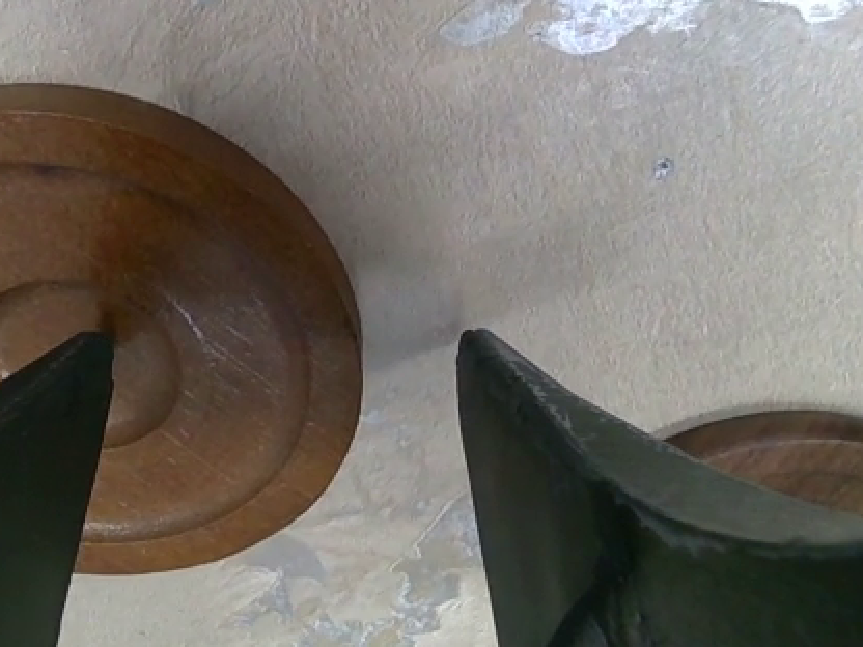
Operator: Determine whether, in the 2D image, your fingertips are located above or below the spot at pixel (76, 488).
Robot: Above.
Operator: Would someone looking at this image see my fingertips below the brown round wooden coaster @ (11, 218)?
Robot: Yes.
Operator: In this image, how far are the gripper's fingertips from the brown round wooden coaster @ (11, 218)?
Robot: Approximately 53 mm.
